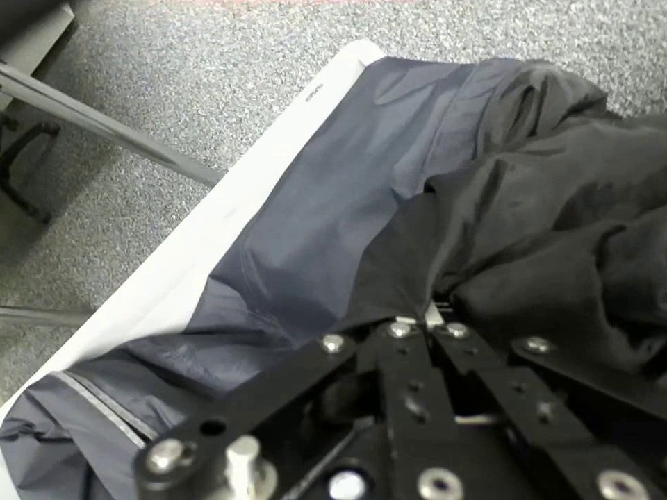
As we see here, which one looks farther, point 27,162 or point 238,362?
point 27,162

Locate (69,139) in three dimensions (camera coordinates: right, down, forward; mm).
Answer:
(-1064, -446, 1857)

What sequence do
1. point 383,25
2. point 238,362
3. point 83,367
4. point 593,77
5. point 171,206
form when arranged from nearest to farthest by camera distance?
point 238,362 < point 83,367 < point 593,77 < point 383,25 < point 171,206

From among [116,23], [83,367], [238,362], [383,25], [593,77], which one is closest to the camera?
[238,362]

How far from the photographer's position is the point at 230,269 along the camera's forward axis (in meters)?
0.43

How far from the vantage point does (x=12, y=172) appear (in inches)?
79.39

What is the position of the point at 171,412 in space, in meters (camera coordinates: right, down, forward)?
(-0.142, 0.142, 0.408)

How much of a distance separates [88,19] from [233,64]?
94.8cm

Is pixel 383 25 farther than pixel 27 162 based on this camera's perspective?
No

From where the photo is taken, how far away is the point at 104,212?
1.66 metres

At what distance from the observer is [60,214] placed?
1.78 metres

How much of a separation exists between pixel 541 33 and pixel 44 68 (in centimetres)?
204.0

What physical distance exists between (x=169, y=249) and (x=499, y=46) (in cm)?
96.5

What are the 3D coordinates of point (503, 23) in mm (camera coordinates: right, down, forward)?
(384, -514, 1102)

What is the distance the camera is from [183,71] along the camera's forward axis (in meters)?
1.60

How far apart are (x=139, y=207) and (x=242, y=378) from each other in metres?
1.32

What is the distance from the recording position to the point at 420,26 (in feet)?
3.94

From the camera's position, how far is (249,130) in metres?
1.40

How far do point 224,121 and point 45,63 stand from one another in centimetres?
120.5

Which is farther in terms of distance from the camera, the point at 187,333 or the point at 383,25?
the point at 383,25

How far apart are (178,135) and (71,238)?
59.3 centimetres

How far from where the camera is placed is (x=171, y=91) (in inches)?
63.45

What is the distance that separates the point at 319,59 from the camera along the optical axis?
1.33 m
